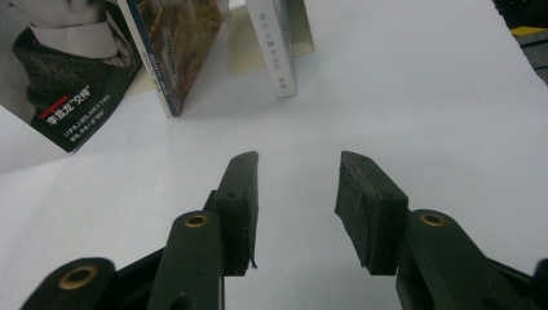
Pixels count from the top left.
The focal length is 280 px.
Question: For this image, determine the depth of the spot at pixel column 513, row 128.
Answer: 6.2 inches

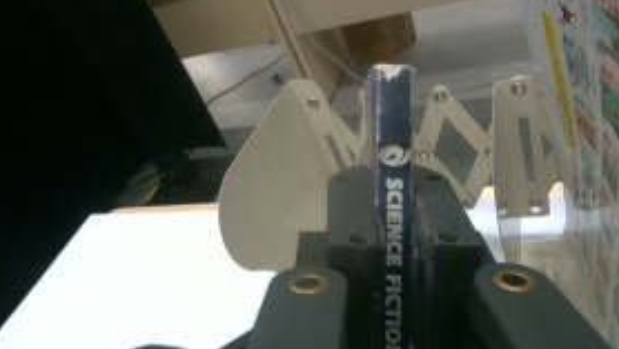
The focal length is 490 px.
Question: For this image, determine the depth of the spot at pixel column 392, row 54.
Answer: 80.0 inches

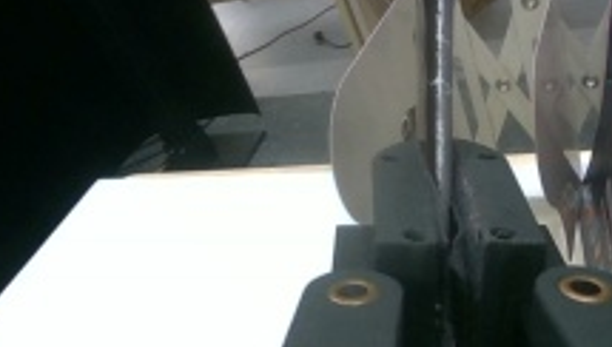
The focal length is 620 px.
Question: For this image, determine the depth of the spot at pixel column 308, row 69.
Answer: 82.5 inches

